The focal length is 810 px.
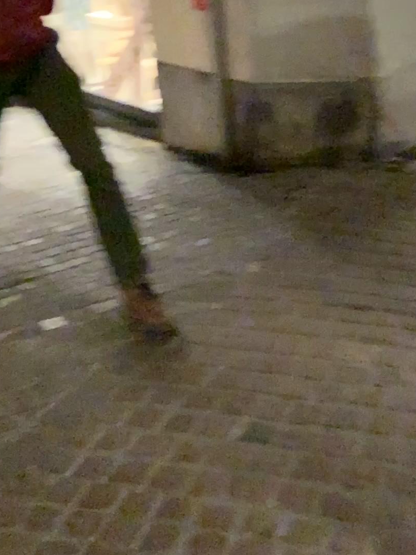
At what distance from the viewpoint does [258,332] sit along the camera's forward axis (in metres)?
2.61

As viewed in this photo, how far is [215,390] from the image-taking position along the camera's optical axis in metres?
2.33

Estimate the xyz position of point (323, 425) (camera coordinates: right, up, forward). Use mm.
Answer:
(307, -393, 2139)

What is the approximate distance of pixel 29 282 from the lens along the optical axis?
3205mm

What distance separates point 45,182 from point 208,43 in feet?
3.92

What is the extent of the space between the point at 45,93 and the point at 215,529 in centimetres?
152

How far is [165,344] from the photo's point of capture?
260cm

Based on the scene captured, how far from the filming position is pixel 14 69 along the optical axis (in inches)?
98.9

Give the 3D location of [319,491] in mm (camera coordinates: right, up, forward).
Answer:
(265, -507, 1908)

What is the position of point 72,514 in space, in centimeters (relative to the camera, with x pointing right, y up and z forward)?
(-32, -55, 191)

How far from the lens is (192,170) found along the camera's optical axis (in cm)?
438

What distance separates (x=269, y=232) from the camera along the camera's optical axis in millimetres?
3374

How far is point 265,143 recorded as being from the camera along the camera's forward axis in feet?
13.6

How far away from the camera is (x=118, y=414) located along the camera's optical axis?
227 centimetres
